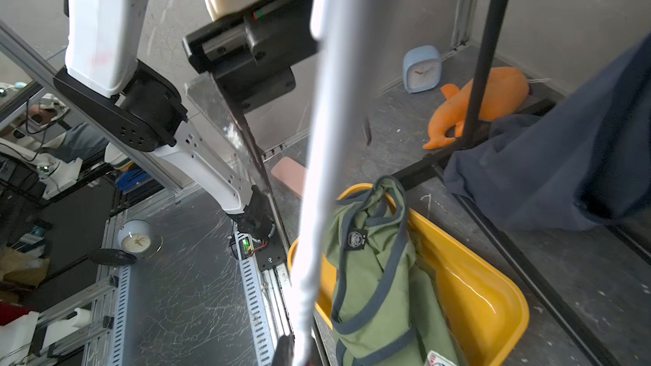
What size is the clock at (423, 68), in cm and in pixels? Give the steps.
Physical size ≈ 9.5 cm
Edge pixels: (403, 71), (441, 66)
Size in pixels = √((441 − 403)² + (71 − 66)²) = 38 px
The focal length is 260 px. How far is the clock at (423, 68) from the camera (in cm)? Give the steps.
Distance from the camera = focal length × physical size ÷ size in pixels = 260 × 9.5 ÷ 38 = 65.0 cm
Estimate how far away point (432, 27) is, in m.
0.76
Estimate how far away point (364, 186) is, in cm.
54.5
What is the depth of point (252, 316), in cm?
56.8
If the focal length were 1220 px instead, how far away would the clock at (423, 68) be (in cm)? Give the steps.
Distance from the camera = focal length × physical size ÷ size in pixels = 1220 × 9.5 ÷ 38 = 305.0 cm
